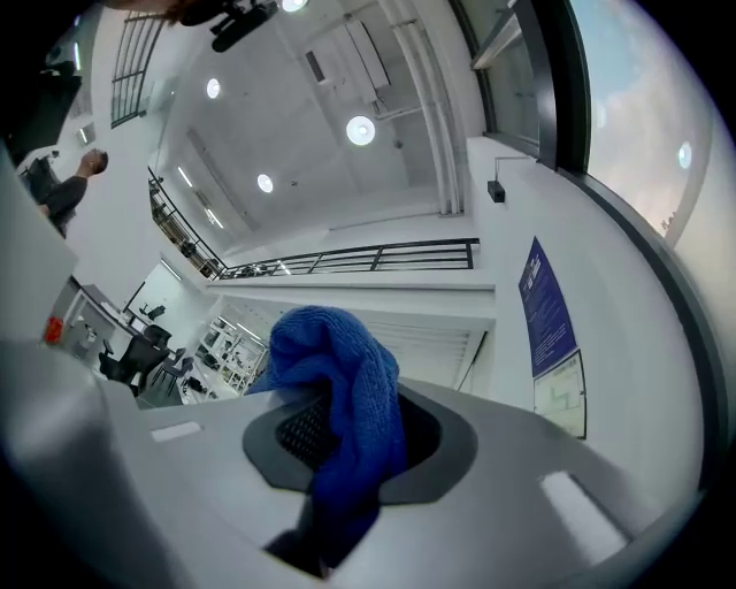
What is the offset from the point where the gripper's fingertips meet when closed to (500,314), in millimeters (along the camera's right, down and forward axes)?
(978, 116, 982)

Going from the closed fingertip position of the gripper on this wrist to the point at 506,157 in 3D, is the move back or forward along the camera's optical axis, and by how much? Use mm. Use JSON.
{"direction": "forward", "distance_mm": 633}

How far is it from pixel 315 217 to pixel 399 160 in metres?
2.648

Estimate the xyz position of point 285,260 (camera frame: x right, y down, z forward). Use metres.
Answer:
(-1.939, -0.730, 3.831)

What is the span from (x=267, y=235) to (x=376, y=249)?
4.494m

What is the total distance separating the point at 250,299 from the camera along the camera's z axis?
3015 mm

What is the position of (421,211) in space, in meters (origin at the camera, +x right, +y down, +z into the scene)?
(1.057, -1.601, 3.196)

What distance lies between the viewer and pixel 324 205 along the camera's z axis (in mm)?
4406

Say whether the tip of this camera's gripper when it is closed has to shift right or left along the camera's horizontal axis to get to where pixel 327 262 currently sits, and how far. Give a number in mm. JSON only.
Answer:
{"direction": "left", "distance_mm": 747}

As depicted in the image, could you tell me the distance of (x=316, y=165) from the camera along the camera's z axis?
3.547 m

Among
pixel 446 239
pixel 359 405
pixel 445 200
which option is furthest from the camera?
pixel 445 200

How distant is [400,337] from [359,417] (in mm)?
2790

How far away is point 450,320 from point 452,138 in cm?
265.8

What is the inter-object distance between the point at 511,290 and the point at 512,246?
25.2 centimetres

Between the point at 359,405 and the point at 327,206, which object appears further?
the point at 327,206

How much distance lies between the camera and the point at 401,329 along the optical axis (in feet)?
8.192

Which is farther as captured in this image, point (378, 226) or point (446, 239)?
point (378, 226)

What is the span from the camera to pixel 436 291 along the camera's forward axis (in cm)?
160.9

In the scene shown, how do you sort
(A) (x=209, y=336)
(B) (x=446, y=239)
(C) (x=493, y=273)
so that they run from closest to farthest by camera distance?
(C) (x=493, y=273)
(B) (x=446, y=239)
(A) (x=209, y=336)

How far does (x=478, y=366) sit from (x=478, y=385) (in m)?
0.269

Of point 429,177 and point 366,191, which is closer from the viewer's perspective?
point 429,177

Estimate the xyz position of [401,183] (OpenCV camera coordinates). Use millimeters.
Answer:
(776, -2493, 3595)

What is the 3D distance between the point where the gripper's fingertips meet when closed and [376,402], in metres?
0.048

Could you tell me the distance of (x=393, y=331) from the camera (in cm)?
262.0

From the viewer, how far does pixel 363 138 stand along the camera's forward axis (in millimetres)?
2621

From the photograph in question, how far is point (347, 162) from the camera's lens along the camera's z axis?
3413mm

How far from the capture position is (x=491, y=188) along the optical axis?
86.7 cm
